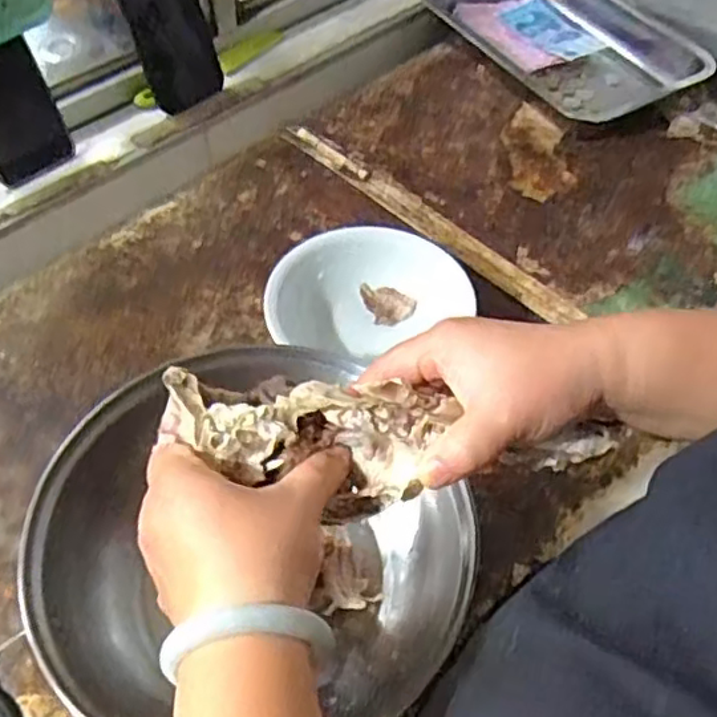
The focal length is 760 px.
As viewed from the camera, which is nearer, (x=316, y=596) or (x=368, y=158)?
(x=316, y=596)

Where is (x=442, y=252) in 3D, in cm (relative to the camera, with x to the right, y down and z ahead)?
(7.3, -9.1, 65.7)

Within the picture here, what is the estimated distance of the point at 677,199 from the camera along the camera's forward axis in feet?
2.574

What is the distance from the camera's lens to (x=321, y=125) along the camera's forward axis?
0.834 metres

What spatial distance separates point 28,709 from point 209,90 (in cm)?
60.8

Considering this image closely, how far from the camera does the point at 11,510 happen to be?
0.548m

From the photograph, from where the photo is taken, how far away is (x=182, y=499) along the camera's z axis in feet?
1.112

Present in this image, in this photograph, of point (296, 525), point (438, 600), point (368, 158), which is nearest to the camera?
point (296, 525)

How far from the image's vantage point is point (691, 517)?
10.95 inches

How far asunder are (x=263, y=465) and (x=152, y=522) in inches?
2.53

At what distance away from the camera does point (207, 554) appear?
0.320 metres

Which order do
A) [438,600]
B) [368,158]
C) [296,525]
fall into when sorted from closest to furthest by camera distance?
[296,525] < [438,600] < [368,158]

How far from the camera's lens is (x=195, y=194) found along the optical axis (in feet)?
2.494

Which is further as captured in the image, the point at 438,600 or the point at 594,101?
the point at 594,101

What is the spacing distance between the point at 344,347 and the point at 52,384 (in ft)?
0.801

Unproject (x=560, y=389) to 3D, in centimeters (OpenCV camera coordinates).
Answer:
(9.8, 1.5, 36.7)

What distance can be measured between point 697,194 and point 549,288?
0.221 meters

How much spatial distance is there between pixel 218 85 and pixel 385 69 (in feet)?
0.723

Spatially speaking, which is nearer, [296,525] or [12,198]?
[296,525]

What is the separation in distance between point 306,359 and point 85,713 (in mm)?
262

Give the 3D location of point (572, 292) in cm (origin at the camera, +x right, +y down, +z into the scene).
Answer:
(19.8, -6.0, 70.2)

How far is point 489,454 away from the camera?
0.361 metres

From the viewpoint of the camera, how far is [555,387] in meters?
0.366
